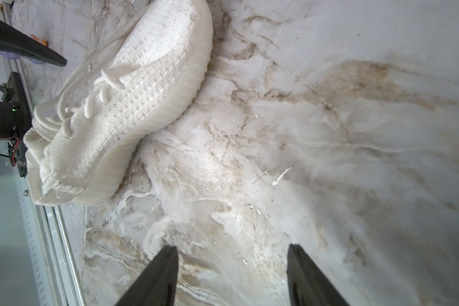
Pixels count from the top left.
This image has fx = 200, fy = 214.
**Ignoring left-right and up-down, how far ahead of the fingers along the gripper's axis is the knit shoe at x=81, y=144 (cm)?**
9.0 cm

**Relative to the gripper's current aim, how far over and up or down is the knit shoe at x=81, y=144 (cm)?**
Left 12.9 cm, then up 0.6 cm

